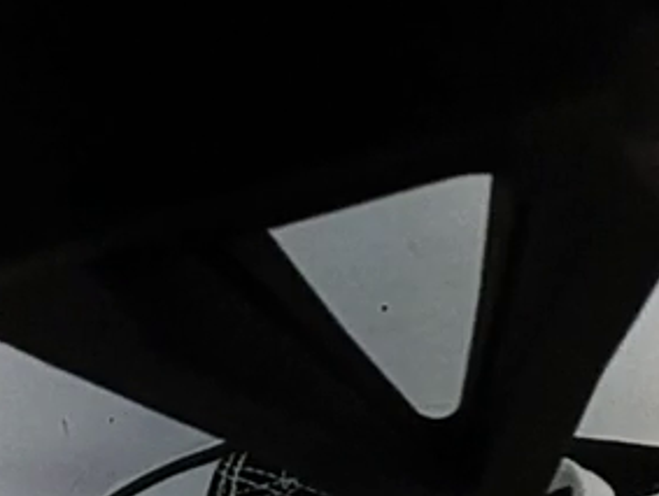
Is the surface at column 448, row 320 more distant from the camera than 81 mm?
yes
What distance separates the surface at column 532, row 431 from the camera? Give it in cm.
7.9 cm
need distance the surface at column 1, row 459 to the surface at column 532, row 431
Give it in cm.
24.6 cm
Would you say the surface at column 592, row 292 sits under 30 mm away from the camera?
no
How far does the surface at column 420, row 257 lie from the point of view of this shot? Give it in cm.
19.9 cm
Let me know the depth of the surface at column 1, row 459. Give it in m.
0.270 m
